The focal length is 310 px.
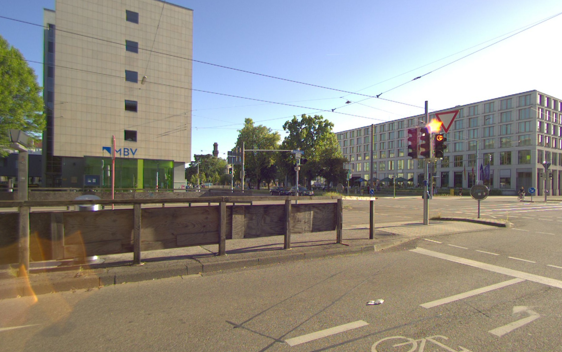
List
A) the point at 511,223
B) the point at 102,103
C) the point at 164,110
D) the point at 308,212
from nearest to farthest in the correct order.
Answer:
the point at 308,212, the point at 511,223, the point at 102,103, the point at 164,110

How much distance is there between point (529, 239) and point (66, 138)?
38848 millimetres

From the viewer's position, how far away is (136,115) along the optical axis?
36.5 meters

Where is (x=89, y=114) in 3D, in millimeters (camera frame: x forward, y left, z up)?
(34166, 20864, 6411)

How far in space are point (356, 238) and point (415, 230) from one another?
285cm

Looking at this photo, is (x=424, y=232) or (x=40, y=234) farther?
(x=424, y=232)

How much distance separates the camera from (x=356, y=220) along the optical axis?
40.9 feet

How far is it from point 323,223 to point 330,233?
1565 mm

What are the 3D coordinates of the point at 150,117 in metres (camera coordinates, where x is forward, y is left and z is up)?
(37.21, 15.48, 6.68)

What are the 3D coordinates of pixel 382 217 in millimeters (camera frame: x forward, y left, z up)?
(13807, -4565, -1769)

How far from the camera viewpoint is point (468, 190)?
13.2 meters

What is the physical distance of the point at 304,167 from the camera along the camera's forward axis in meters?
66.8

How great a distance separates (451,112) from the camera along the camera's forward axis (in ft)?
35.1

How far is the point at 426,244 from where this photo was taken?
7.58 metres

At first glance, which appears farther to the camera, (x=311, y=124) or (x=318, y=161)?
(x=311, y=124)

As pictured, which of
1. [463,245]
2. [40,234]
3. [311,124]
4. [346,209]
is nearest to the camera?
[40,234]

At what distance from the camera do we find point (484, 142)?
258ft

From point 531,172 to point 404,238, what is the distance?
3179 inches

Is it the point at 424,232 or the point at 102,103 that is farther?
the point at 102,103

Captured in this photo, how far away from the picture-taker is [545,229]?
10301 mm

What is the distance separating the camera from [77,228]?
468 cm

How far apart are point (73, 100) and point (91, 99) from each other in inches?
68.0

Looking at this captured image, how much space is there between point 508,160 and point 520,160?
7.70 ft
